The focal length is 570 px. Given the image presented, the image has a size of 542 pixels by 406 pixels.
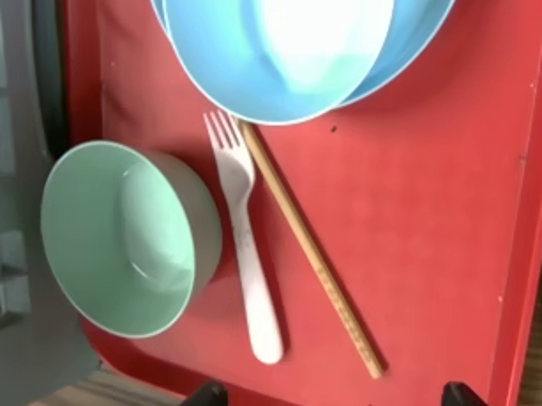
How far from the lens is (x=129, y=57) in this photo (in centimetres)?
37.2

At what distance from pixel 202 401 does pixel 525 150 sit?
23.0 centimetres

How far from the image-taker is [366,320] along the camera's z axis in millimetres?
328

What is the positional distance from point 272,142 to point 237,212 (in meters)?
0.05

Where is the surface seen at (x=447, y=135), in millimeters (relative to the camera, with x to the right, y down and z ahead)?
(90, -34, 283)

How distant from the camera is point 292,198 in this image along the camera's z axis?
336 mm

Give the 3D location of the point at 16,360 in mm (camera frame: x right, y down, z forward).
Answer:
(-164, 103, 393)

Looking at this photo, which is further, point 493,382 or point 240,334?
point 240,334

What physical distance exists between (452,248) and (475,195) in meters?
0.03

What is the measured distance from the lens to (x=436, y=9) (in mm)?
257

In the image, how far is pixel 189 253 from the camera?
1.241 feet

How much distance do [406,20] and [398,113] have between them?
1.90 inches

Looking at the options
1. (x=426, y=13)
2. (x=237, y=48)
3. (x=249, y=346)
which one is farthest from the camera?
(x=249, y=346)

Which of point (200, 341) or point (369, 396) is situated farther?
point (200, 341)

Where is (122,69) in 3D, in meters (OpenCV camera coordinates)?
(-0.093, -0.085, 0.377)

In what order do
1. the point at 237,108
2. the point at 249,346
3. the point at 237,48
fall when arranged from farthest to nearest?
the point at 249,346
the point at 237,48
the point at 237,108

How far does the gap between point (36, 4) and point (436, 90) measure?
248 millimetres

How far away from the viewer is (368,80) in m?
0.28

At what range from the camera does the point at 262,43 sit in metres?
0.32

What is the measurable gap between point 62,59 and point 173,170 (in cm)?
11.7

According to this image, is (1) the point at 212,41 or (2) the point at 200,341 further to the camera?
(2) the point at 200,341

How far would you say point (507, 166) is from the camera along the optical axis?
0.27m

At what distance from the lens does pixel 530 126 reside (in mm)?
261
